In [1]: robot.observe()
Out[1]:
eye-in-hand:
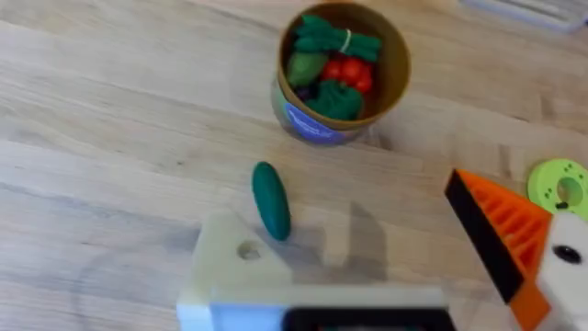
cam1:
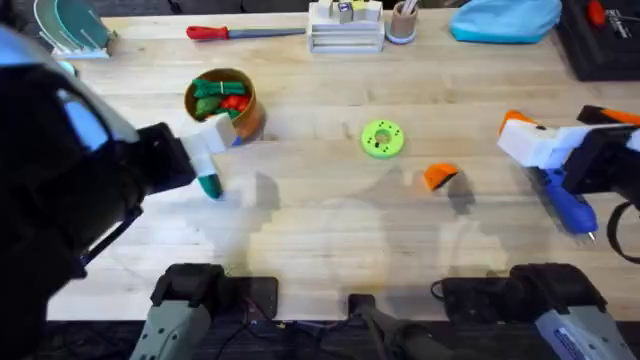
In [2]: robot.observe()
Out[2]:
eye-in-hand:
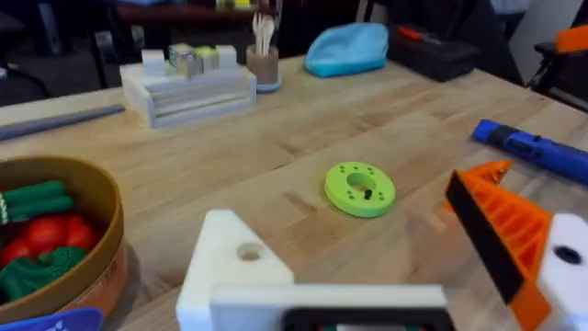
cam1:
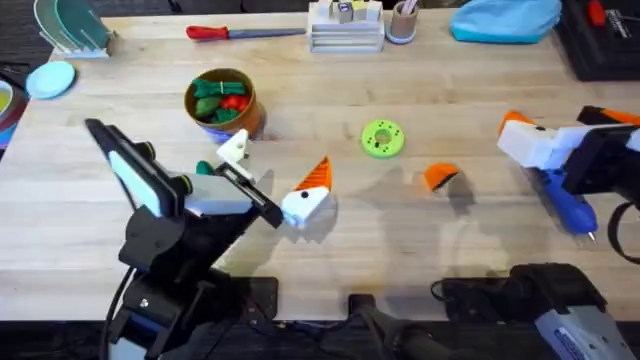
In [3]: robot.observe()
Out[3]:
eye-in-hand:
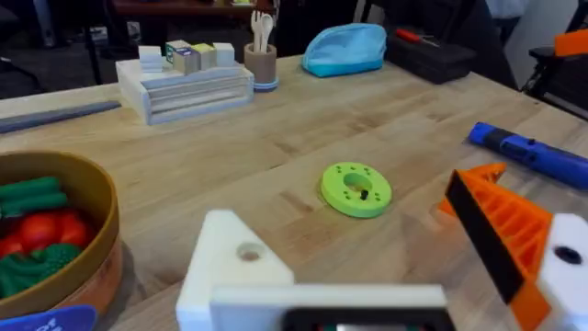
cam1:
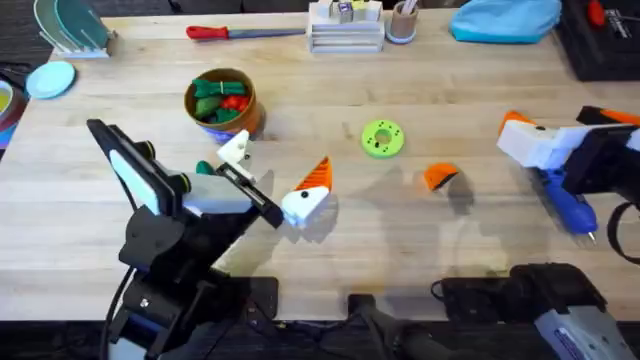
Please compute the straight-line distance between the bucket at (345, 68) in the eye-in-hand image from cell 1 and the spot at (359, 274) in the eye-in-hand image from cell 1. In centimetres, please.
23.2cm.
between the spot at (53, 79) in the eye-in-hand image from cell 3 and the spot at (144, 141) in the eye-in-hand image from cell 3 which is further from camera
The spot at (53, 79) in the eye-in-hand image from cell 3.
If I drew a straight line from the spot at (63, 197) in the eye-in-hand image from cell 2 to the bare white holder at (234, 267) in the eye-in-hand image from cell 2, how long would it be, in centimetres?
23.5cm.
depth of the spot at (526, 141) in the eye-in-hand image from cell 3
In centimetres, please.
54.4cm.
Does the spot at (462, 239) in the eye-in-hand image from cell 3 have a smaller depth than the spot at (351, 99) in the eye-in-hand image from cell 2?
Yes.
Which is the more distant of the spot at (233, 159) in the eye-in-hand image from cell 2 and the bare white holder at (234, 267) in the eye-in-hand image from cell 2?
The spot at (233, 159) in the eye-in-hand image from cell 2.
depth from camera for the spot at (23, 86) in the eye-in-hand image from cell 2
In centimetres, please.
216.3cm.
